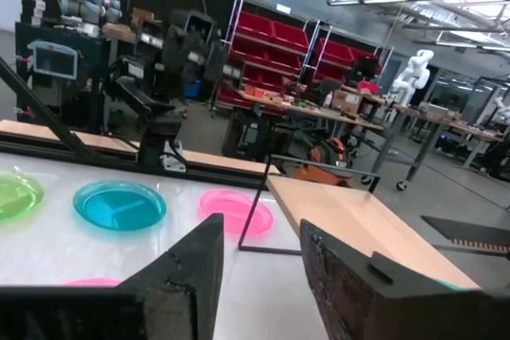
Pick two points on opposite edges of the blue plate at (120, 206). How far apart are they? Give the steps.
Physical size ≈ 15.3 cm
Edges: (74, 205), (165, 205)
Apparent size = 165 - 74 = 91 px
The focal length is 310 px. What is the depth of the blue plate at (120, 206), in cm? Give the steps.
Distance = focal length * physical size / apparent size = 310 * 15.3 / 91 = 52.1 cm
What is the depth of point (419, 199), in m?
3.559
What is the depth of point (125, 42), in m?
2.520
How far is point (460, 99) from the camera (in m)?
4.779
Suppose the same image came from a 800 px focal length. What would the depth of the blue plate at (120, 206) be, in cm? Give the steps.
Distance = focal length * physical size / apparent size = 800 * 15.3 / 91 = 134.5 cm
